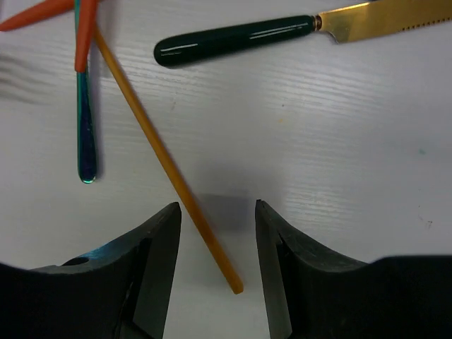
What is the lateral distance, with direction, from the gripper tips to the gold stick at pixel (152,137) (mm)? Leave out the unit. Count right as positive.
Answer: -38
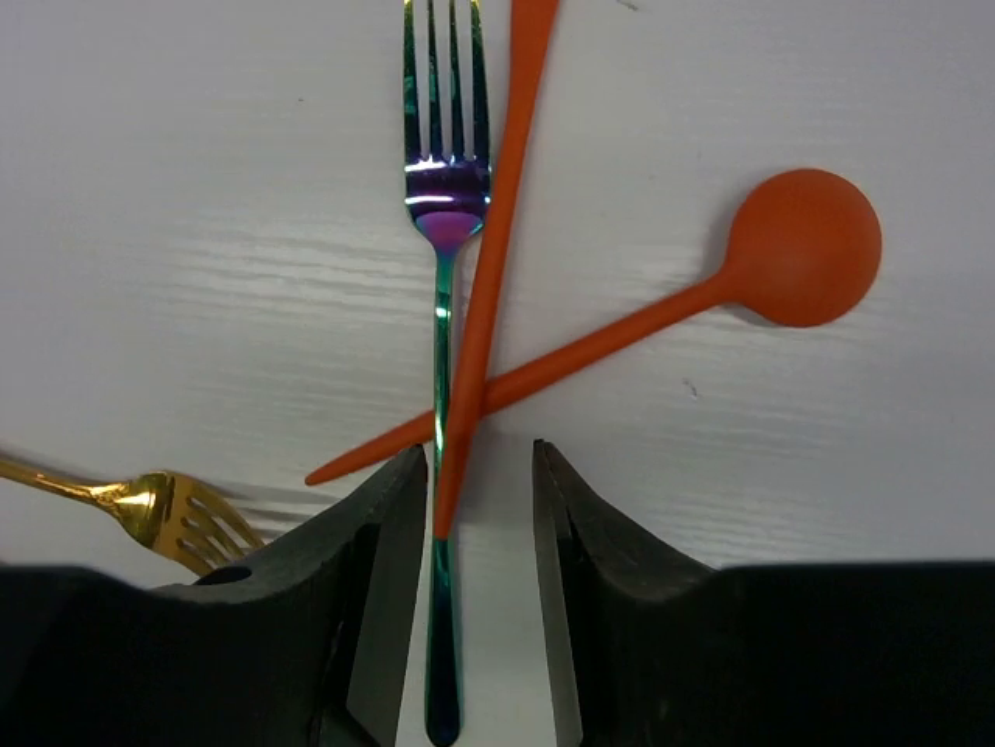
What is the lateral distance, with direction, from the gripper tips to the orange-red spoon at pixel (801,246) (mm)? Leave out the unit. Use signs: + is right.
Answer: 84
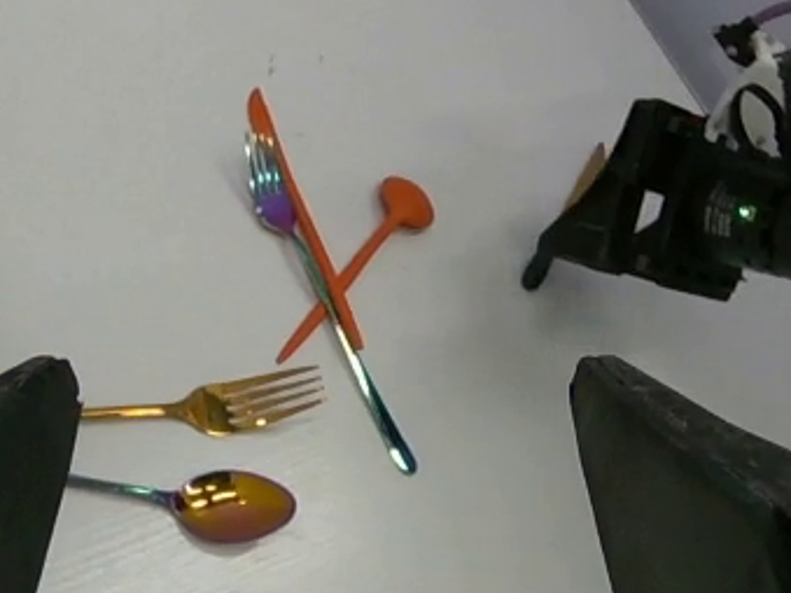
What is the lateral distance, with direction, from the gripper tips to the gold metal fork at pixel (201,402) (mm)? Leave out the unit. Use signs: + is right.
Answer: -70
